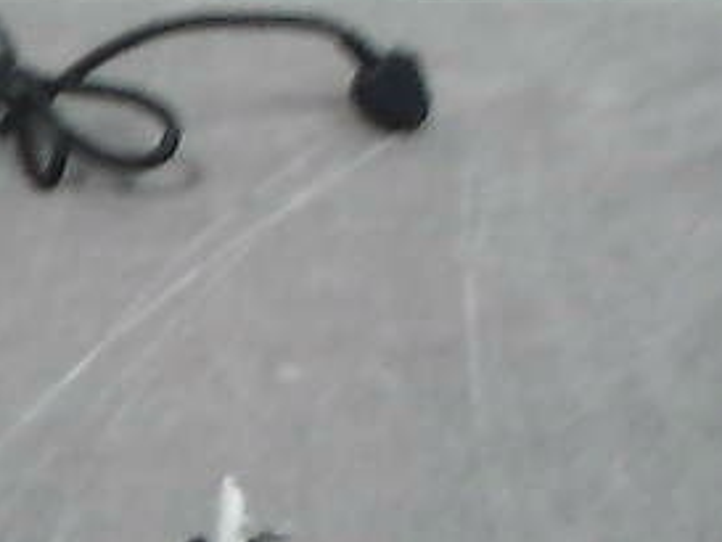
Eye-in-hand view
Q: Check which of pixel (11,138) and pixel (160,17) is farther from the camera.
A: pixel (160,17)
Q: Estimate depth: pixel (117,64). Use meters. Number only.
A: 0.619
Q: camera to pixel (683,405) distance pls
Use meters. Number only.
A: 0.394
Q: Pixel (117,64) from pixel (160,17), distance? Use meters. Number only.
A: 0.083
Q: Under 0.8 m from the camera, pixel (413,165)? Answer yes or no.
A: yes
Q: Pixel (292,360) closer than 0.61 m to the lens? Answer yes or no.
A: yes
